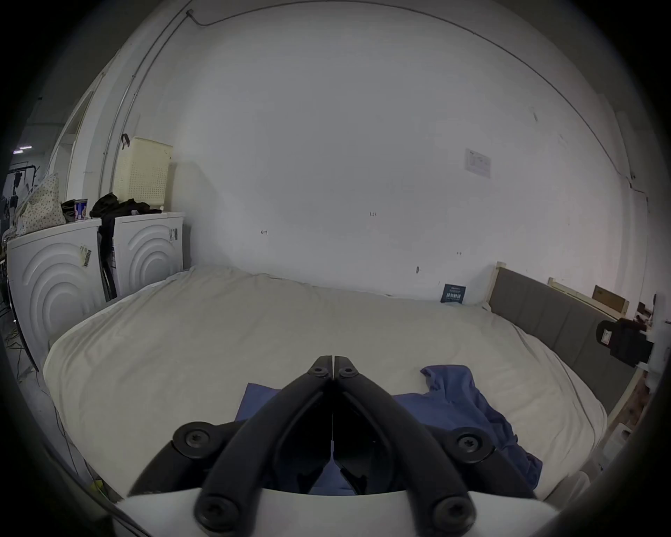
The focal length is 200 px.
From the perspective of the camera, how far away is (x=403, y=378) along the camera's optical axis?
0.51 m

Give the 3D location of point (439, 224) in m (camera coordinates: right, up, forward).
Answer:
(0.609, 0.265, 1.044)

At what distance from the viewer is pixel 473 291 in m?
1.13

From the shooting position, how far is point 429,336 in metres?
0.75

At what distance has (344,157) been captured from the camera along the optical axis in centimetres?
99.0

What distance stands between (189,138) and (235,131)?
1.049 ft

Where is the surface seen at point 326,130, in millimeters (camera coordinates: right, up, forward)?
(-55, 790, 948)

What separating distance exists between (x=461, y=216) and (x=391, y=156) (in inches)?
21.61

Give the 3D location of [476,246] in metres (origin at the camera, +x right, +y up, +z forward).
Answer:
(0.893, 0.145, 1.053)

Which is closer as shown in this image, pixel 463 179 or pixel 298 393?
pixel 298 393

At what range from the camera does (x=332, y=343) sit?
66.0cm

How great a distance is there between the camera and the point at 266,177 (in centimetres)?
100.6

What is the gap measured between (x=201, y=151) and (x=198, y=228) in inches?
19.07

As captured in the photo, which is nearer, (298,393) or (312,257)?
(298,393)

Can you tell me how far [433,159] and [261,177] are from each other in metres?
1.00

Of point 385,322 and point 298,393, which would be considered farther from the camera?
point 385,322

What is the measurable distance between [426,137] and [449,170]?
0.24 m

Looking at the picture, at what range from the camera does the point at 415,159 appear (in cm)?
96.6

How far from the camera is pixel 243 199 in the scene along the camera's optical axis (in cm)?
102.1

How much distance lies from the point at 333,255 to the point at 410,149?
0.77 meters

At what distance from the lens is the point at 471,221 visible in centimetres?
101.9
